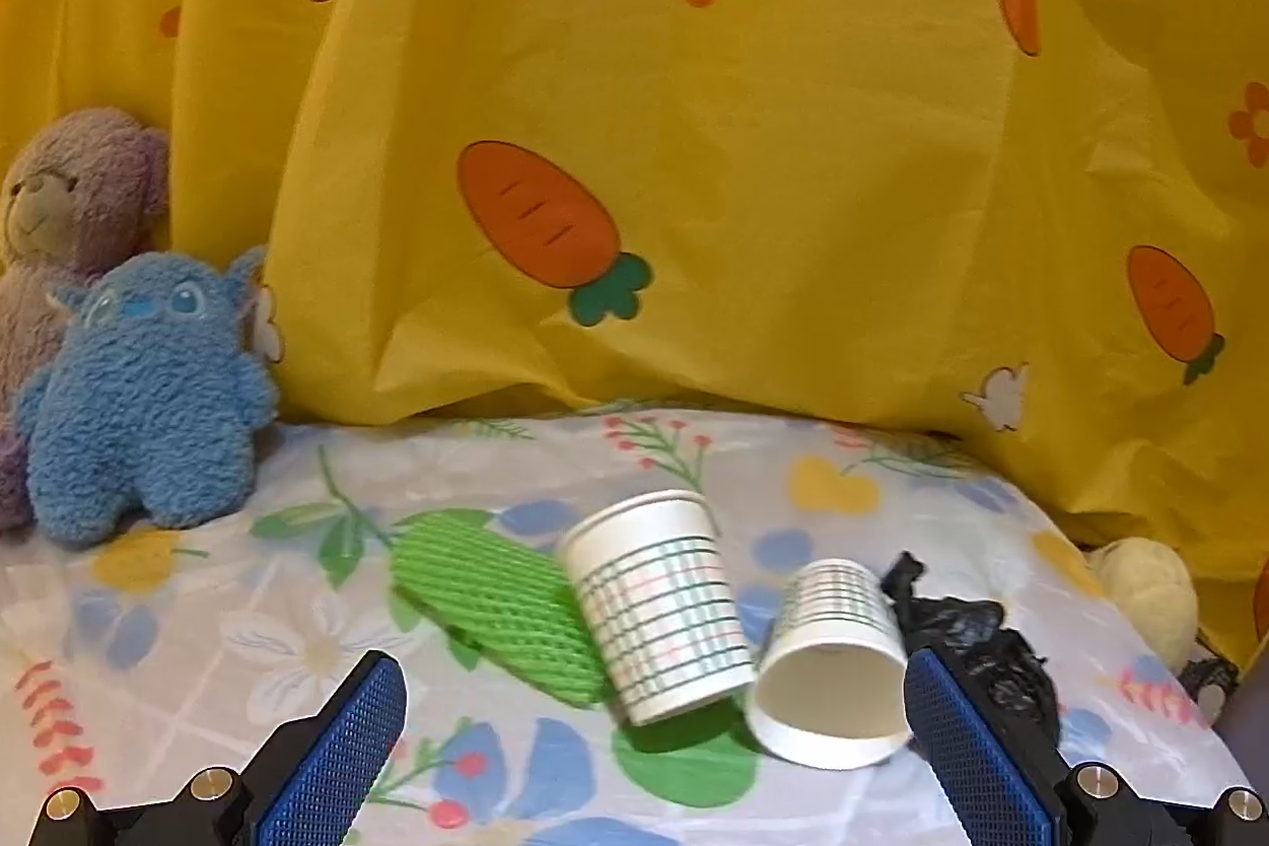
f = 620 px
If a robot used the blue plush toy's position as its estimate of where the white paper cup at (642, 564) is, which way would that estimate be off in the image, right or left?
a. left b. right

a.

If a plate must go to the left of both the blue plush toy and the white paper cup in the image, which one must it go beside, the white paper cup or the blue plush toy?
a. the white paper cup b. the blue plush toy

b.

With a dark bar growing down from the image's top, would the blue plush toy stay uncovered longer than the white paper cup?
a. yes b. no

b.

